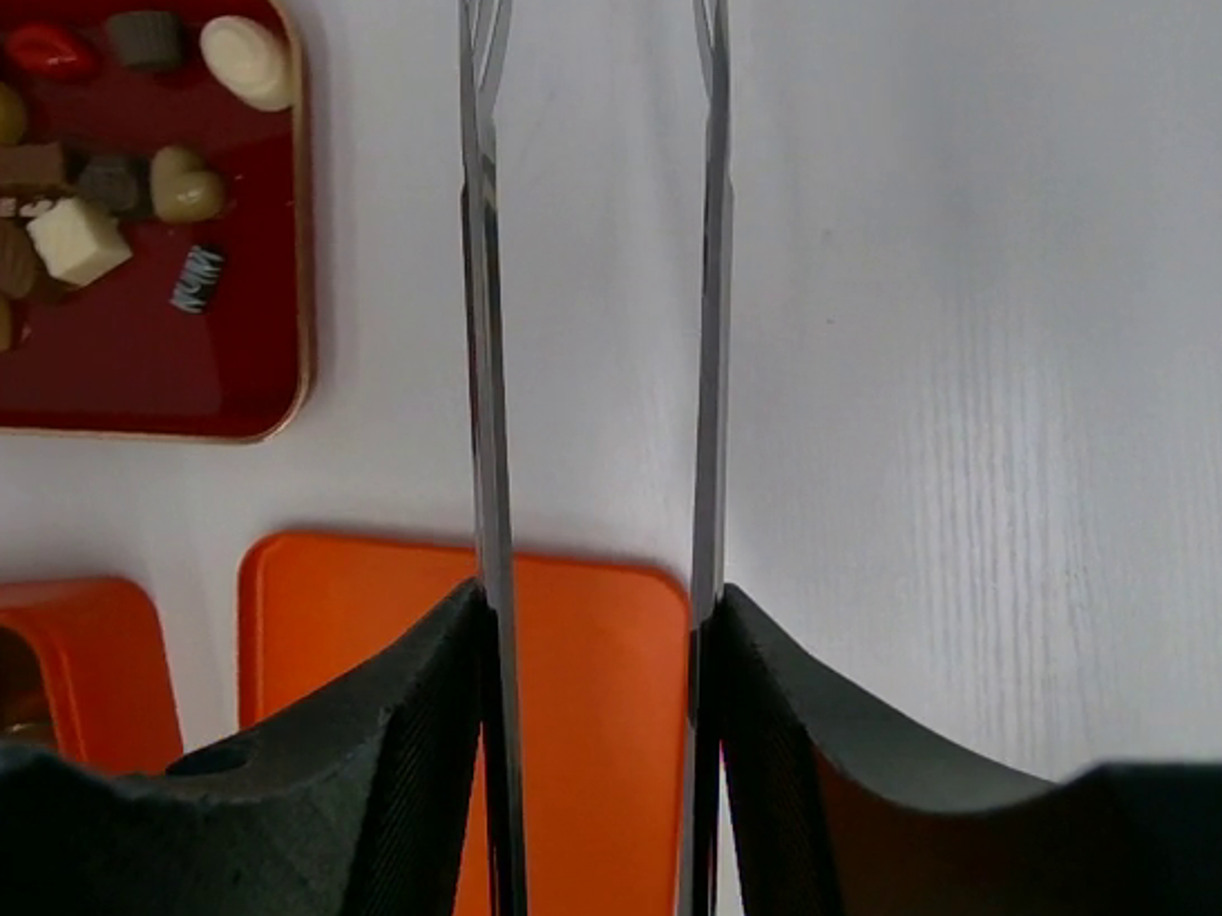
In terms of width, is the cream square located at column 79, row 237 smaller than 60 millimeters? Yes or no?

Yes

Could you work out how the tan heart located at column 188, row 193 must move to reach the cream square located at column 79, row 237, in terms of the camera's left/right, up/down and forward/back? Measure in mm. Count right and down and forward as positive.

(-45, 15, 5)

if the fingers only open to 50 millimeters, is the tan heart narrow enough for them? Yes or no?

Yes

